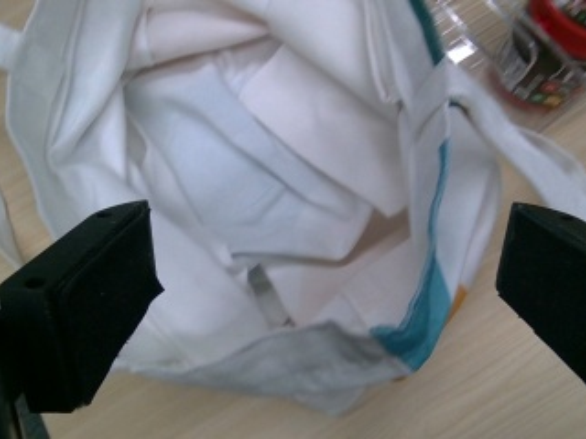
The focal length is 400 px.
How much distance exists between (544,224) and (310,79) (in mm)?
229

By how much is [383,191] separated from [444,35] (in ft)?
0.49

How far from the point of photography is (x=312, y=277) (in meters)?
0.24

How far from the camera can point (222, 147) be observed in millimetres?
286

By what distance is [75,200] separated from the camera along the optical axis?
0.23m

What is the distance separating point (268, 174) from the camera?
27.9cm

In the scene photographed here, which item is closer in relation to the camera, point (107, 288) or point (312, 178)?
point (107, 288)

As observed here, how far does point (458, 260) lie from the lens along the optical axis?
18.2cm

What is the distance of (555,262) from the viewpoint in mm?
80

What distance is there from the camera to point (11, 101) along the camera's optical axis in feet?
0.70

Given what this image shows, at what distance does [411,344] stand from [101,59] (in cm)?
24.8

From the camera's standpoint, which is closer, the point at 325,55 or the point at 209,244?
the point at 209,244

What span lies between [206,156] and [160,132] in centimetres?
3.9

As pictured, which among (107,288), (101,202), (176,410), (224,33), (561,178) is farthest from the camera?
(224,33)

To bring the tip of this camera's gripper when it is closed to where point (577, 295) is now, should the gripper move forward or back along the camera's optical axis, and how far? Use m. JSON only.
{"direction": "back", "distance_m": 0.036}

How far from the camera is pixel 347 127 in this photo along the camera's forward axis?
0.891ft

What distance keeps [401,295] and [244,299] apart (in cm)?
8.1

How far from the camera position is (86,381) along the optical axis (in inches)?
2.77

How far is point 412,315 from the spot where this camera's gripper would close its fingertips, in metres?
0.05

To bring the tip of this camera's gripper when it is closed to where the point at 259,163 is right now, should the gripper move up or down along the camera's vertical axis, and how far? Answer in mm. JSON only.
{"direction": "up", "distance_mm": 41}

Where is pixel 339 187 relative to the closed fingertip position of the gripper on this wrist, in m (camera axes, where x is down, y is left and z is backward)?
(-0.023, -0.019, -0.151)

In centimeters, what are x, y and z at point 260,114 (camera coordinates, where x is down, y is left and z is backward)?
(-7.6, 2.3, -28.8)

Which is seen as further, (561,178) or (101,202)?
(101,202)

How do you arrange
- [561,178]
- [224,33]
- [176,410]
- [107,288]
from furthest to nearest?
[224,33] > [176,410] > [561,178] > [107,288]

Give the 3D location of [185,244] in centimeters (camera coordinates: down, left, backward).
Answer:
(1.3, 5.7, -21.4)

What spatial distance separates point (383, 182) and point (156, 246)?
0.442ft

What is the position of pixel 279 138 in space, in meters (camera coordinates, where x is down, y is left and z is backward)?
(-0.058, 0.010, -0.284)
